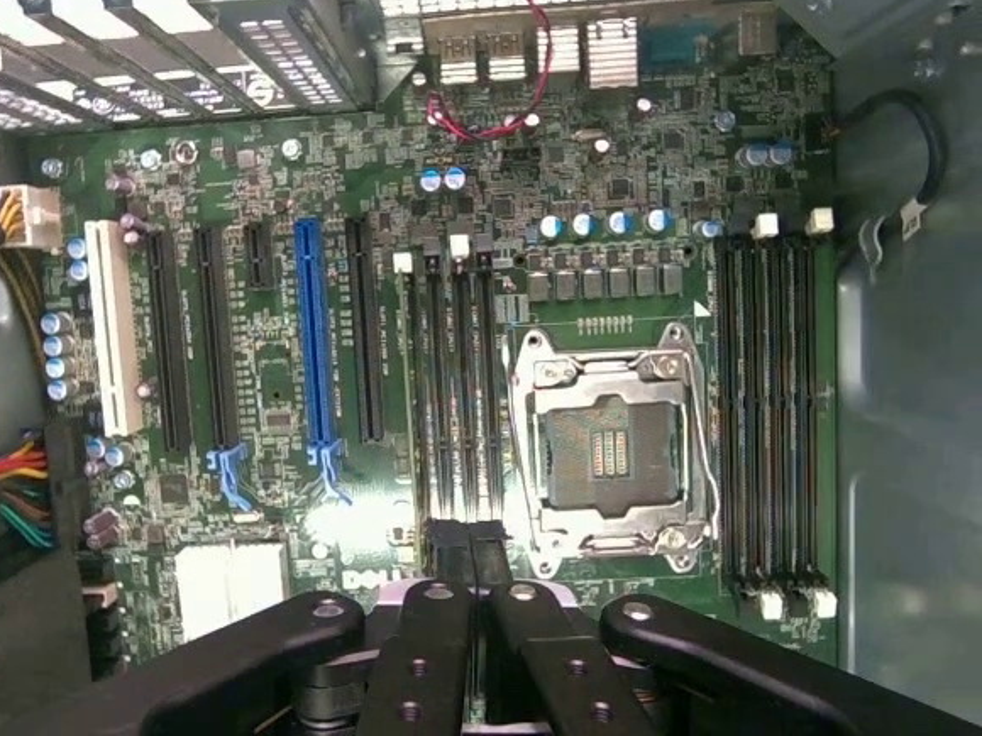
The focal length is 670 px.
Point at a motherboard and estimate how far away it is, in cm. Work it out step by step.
Position in the image: (341, 329)
Endpoints: (56, 347), (833, 343)
Size in pixels = √((833 − 56)² + (347 − 343)²) = 777 px
True size ≈ 31.5 cm
Distance from the camera = focal length × true size ÷ size in pixels = 670 × 31.5 ÷ 777 = 27.2 cm
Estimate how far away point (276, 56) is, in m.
0.20
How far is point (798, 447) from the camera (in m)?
0.27
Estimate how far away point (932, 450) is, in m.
0.22
